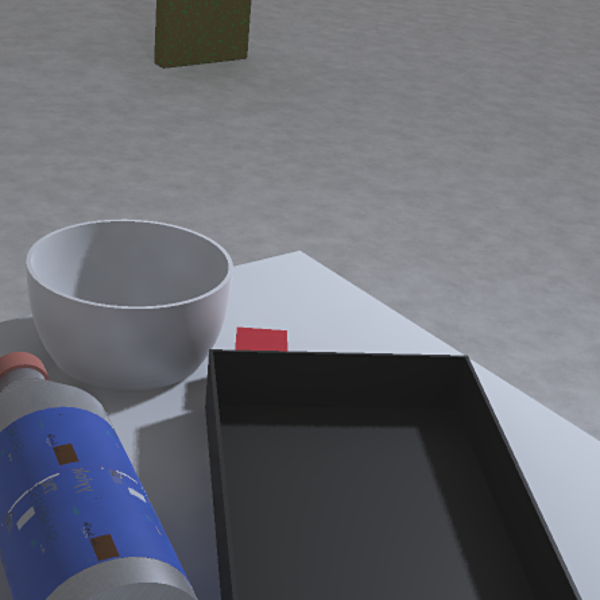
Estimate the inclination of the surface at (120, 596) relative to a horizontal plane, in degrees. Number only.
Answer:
90
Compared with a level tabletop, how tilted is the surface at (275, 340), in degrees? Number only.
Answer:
0
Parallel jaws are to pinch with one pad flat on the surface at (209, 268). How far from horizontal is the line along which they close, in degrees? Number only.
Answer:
4
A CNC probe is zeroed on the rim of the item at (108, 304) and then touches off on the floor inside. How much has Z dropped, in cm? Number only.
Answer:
5.7
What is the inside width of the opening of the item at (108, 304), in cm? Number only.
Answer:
11.3
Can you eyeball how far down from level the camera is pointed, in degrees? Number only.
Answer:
27
